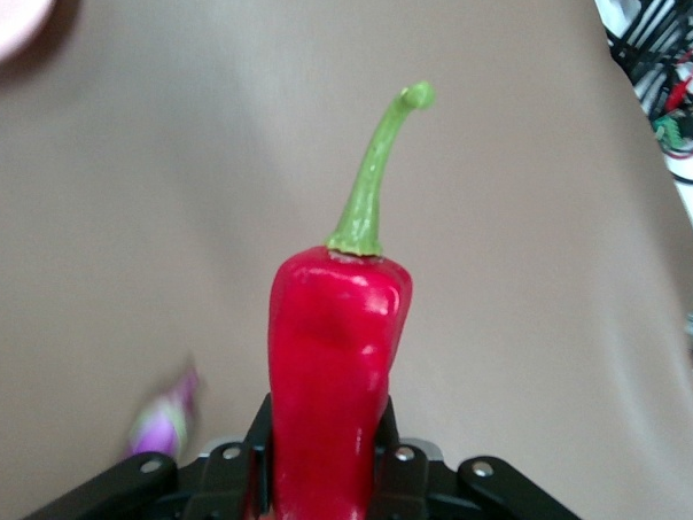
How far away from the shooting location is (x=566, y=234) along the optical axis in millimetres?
404

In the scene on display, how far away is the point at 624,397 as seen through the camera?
0.407m

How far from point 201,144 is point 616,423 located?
456 mm

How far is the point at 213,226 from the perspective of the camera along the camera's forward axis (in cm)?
38.6

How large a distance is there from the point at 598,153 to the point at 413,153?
0.173 metres

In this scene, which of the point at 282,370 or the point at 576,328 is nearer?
the point at 282,370

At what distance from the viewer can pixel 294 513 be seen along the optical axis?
12.4 centimetres

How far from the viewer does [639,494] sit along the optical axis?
0.409m

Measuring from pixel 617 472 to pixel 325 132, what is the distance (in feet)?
1.368

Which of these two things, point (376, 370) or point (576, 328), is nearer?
point (376, 370)

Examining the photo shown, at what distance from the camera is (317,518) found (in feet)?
0.402

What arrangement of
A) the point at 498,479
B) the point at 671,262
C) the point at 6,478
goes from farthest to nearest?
the point at 671,262 > the point at 6,478 > the point at 498,479

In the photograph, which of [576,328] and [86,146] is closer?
[86,146]

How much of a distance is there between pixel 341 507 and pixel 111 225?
34.1 cm

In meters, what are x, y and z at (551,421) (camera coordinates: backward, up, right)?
(-0.404, -0.151, 0.191)

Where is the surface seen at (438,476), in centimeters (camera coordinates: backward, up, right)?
(-11.3, -5.6, 2.4)

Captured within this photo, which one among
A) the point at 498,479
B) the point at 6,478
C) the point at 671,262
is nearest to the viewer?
the point at 498,479

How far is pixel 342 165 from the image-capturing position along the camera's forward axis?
393mm

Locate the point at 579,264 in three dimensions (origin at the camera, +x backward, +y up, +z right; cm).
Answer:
(-40.4, -0.4, 21.6)

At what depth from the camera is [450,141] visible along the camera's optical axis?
39.9cm

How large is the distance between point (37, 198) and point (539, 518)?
428mm

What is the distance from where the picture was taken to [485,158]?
0.400m

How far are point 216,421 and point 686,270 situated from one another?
0.452m
